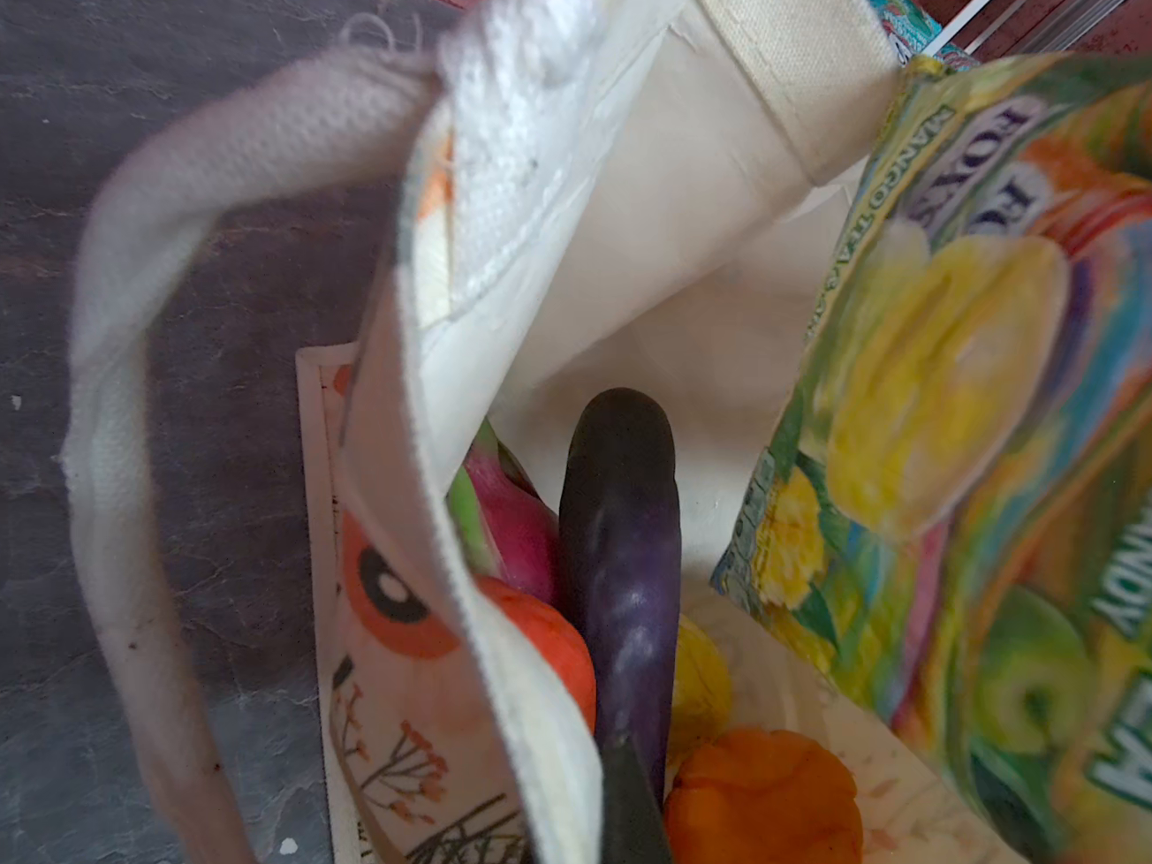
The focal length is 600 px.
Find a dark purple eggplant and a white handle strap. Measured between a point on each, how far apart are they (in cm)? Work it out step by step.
Dark purple eggplant: pixel (622, 540), depth ~ 21.9 cm
White handle strap: pixel (322, 128), depth ~ 6.8 cm
Difference in the image plane ~ 8.2 cm
Depth difference = 21.9 - 6.8 = 15.1 cm
Total distance = sqrt(difference in the image plane**2 + depth difference**2) = sqrt(8.2**2 + 15.1**2) = 17.2 cm
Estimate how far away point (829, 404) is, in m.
0.140
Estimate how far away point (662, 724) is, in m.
0.211
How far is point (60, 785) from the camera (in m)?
0.220
